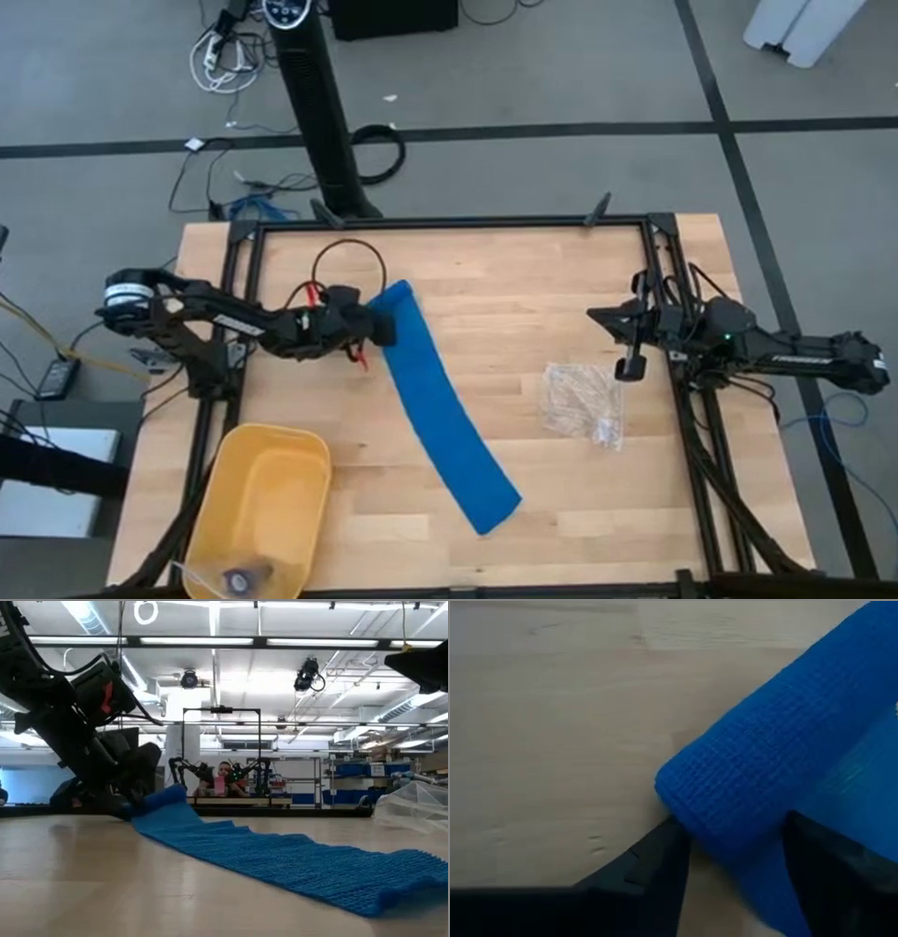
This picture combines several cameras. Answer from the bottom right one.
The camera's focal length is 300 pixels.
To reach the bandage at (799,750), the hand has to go right.
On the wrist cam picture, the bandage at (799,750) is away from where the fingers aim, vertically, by 2.9 centimetres up.
